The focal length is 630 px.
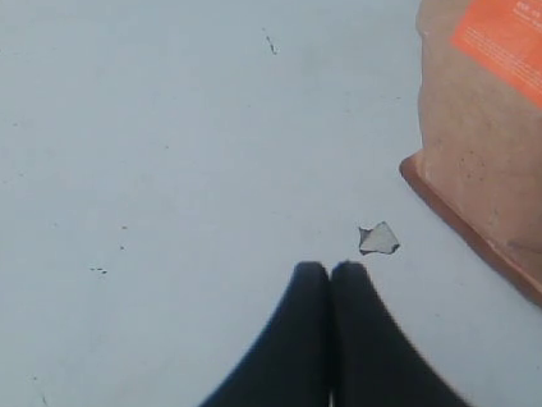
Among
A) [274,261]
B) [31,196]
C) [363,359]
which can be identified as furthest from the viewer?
[31,196]

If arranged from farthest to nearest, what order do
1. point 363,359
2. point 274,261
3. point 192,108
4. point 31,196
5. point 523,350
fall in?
point 192,108
point 31,196
point 274,261
point 523,350
point 363,359

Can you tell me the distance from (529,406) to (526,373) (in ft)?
0.048

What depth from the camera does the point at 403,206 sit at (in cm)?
34.2

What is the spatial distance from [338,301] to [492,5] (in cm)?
20.1

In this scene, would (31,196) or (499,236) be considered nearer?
(499,236)

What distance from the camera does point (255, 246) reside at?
0.334 m

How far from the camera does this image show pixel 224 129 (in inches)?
16.02

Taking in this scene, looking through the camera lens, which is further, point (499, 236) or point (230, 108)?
point (230, 108)

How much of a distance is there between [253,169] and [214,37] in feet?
0.536

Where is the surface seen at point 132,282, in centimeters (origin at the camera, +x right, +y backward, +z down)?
(-6.8, -32.6, 3.8)

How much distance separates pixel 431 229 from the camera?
12.90 inches

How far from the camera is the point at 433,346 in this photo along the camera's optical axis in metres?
0.281

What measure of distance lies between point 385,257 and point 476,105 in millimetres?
92

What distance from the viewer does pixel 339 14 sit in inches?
19.67

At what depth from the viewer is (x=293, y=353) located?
0.086m

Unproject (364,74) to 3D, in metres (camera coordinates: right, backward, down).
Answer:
(0.066, -0.436, -0.091)

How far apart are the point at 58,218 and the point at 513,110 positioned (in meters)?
0.249

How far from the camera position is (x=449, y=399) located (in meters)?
0.075

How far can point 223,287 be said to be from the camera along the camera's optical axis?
317 mm

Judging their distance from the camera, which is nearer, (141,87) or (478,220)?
(478,220)

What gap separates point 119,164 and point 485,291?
22.5 centimetres

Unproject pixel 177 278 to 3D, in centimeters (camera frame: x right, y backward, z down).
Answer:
(-4.6, -32.4, 3.7)
